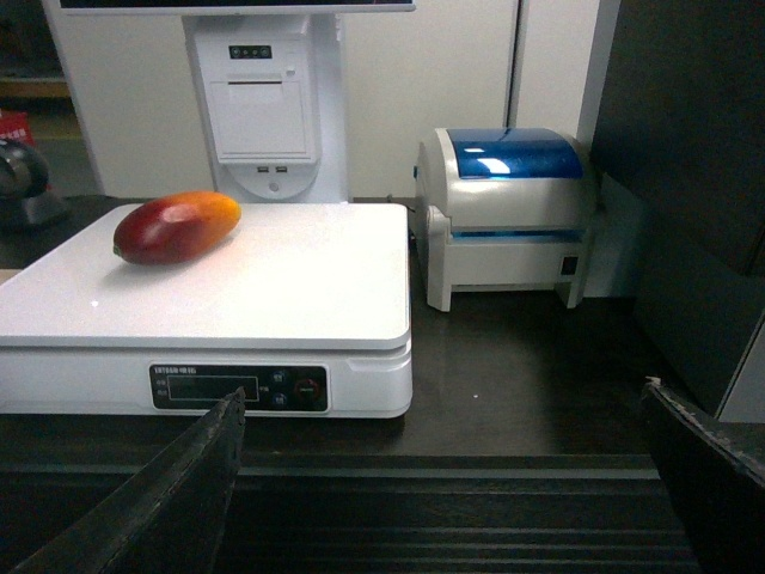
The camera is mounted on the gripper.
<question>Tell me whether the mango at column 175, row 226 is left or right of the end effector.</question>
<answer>left</answer>
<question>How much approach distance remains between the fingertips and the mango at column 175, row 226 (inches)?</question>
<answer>12.1 inches</answer>
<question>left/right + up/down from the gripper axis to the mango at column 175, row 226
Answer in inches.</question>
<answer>7.8 inches left, 3.4 inches down</answer>
